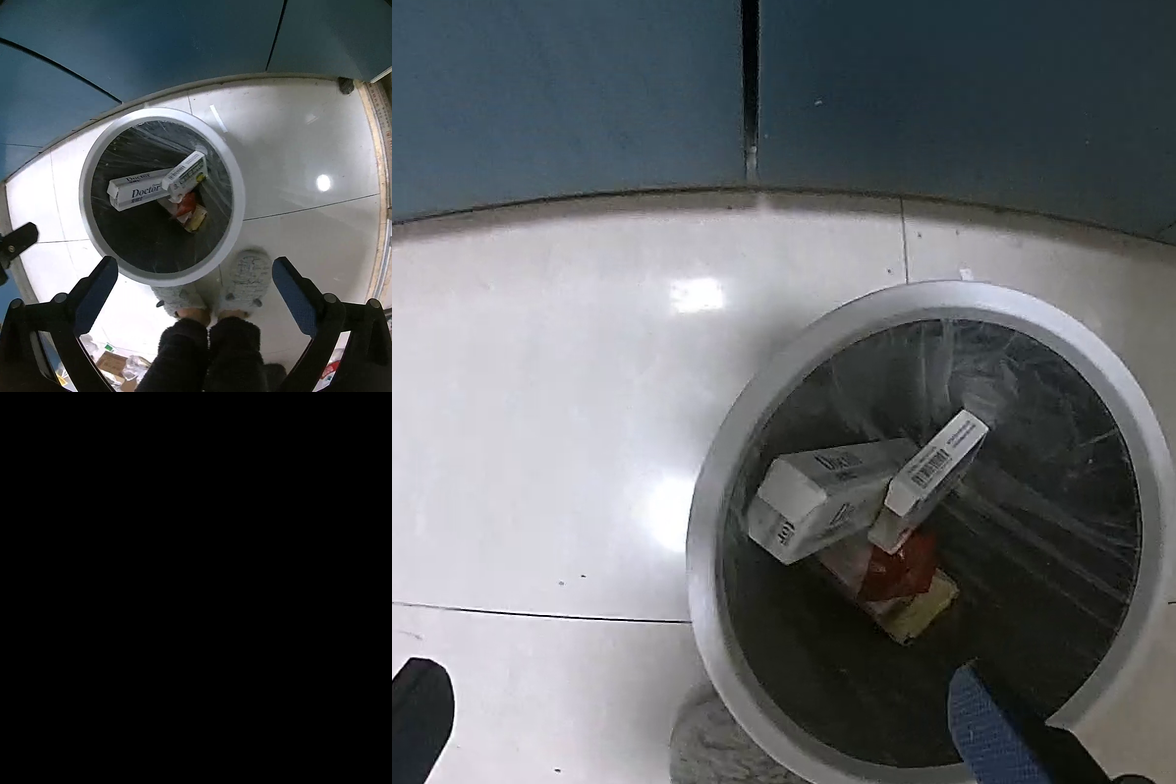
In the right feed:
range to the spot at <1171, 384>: 504 millimeters
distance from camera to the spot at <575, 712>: 452 millimeters
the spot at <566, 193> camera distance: 443 millimeters
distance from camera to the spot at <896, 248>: 500 millimeters
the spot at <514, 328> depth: 477 millimeters
